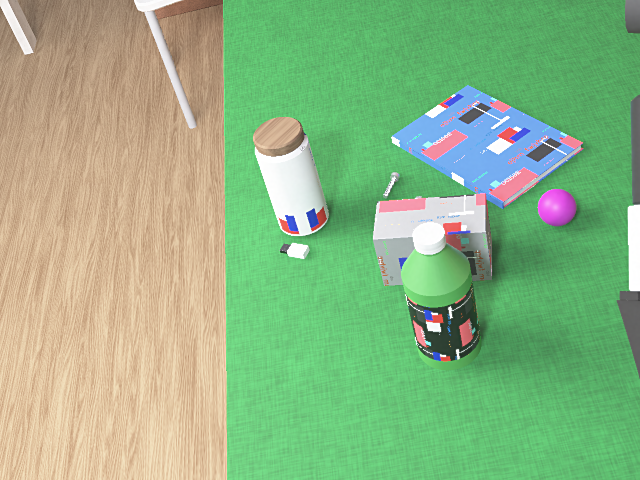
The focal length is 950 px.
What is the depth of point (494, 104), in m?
1.257
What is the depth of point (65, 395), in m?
2.345
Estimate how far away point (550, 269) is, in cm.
104.3
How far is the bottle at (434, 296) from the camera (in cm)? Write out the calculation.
Actual span: about 6.5 cm
Edge pixels: (407, 302), (473, 289)
Apparent span = sqrt((473 - 407)^2 + (302 - 289)^2) = 67 px
Depth = focal length * actual span / apparent span = 950 * 6.5 / 67 = 92.2 cm
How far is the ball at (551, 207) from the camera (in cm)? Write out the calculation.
Actual span: about 4.0 cm
Edge pixels: (538, 207), (575, 207)
Apparent span = 575 - 538 = 37 px
Depth = focal length * actual span / apparent span = 950 * 4.0 / 37 = 102.7 cm
